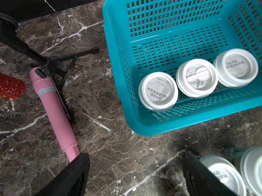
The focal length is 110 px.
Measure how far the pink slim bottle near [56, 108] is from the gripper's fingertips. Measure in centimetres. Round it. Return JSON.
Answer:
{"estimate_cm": 24}
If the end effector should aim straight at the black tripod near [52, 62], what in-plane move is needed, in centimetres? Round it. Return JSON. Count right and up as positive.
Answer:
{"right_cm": -17, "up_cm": 4}
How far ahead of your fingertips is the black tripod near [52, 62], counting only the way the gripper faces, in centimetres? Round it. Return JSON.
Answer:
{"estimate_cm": 17}
